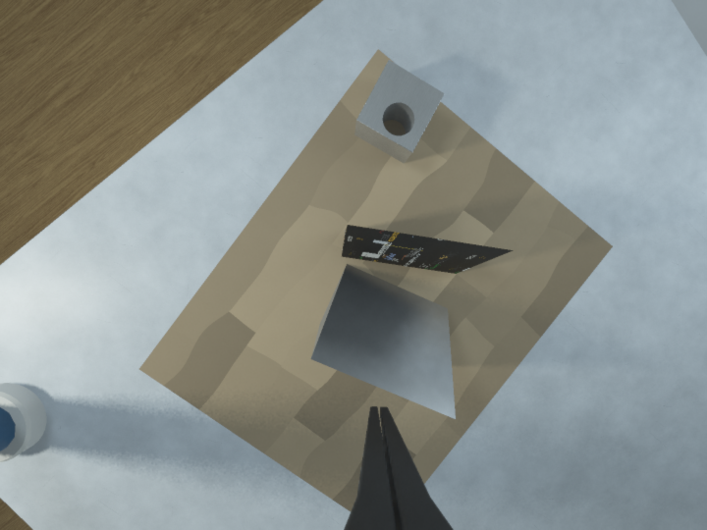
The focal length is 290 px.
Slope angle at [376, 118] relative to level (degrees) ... 0
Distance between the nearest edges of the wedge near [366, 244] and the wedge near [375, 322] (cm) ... 0.8
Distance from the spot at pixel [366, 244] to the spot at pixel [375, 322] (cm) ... 8.4
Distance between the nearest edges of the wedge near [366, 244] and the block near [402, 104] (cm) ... 9.3
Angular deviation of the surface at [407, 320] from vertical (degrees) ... 36
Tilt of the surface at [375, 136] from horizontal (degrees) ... 89
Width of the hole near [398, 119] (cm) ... 3.5
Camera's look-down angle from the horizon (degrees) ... 85
